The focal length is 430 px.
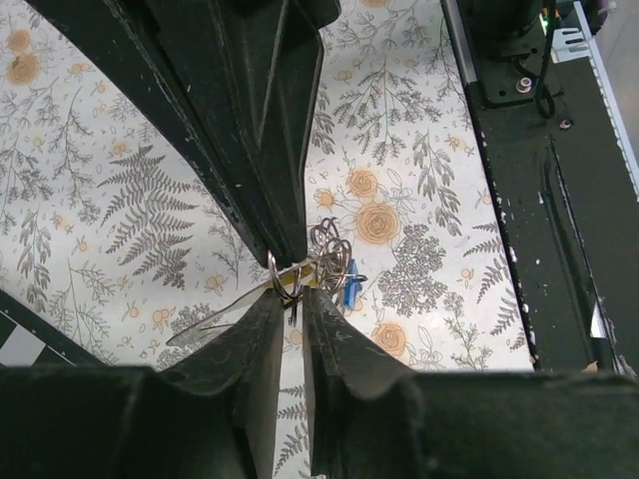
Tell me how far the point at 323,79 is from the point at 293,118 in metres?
0.329

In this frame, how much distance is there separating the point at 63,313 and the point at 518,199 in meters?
0.445

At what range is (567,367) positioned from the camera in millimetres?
368

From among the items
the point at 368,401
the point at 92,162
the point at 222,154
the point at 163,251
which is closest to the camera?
the point at 368,401

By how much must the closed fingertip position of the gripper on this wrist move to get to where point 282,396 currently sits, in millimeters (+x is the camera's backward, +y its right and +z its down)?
(-225, -23, 118)

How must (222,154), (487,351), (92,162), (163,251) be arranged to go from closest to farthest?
(222,154)
(487,351)
(163,251)
(92,162)

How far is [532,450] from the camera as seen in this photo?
0.030m

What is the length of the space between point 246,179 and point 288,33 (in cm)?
5.7

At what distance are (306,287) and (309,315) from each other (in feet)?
0.072

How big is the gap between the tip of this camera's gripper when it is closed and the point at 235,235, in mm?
272

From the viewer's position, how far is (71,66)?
1.528 feet

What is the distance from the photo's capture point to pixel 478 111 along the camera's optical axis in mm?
426

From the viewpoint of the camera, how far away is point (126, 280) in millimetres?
405

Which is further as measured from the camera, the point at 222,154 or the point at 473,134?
the point at 473,134

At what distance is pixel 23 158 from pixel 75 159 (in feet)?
0.199

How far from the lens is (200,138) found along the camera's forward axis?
0.109 metres

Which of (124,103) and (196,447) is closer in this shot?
(196,447)

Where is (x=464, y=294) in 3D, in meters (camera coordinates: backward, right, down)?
(-0.387, 0.128, 0.049)

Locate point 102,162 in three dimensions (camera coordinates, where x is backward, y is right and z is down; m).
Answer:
(-0.436, -0.227, -0.081)

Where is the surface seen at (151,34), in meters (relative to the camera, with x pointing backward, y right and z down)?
(-0.100, -0.040, -0.049)

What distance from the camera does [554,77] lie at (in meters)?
0.424

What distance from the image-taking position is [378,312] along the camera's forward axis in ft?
1.270

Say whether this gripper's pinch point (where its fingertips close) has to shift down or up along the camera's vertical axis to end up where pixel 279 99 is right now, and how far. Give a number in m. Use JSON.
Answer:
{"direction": "up", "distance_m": 0.066}

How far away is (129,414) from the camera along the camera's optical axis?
0.100ft

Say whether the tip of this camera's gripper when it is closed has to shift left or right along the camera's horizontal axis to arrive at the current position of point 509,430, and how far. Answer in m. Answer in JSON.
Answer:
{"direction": "right", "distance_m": 0.024}

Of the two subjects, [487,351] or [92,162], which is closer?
[487,351]
